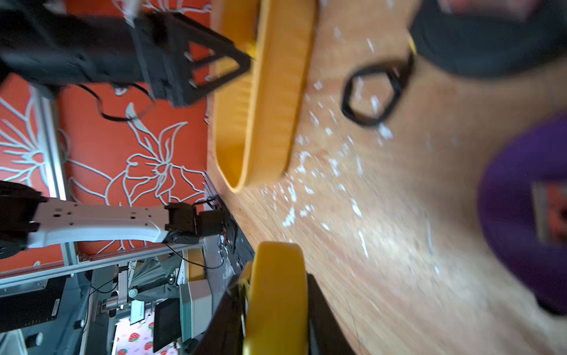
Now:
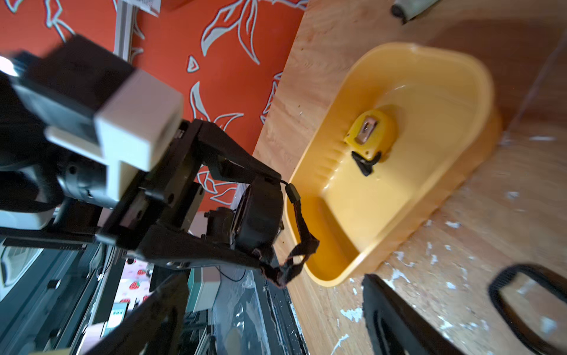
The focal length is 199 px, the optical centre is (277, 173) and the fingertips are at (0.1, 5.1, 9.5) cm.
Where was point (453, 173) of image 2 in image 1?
[283, 32]
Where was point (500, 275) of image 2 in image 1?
[345, 90]
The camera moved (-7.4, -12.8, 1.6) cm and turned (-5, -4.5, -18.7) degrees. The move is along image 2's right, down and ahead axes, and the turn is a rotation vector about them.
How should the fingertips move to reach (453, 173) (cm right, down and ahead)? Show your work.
Match in image 1: (283, 32)
Lens distortion: small
Corrected for the turn = (283, 32) rotated by (5, 4.5, 18.7) degrees = (351, 15)
Shift in y = 15 - 173 = -158 px
Pixels from centre = 15 - 173 = -158 px
Depth = (focal length * move down - pixels from centre * move ahead) / shift = (199 * (-12.8) - (-158) * 1.6) / (-158) = (-2547.2 - (-252.8)) / (-158) = -2294.4 / (-158) = 14.5 cm
Right of the camera = (x - centre x) * depth / focal length = (453 - 277) * 14.5 / 199 = 12.8 cm
Down from the camera = (y - centre y) * depth / focal length = (173 - 173) * 14.5 / 199 = 0.0 cm
From the fingertips = (right, down, depth) - fingertips = (12.8, 0.0, 14.5) - (0.1, 5.1, 9.5) = (12.7, -5.1, 5.0) cm
Between the fingers? no
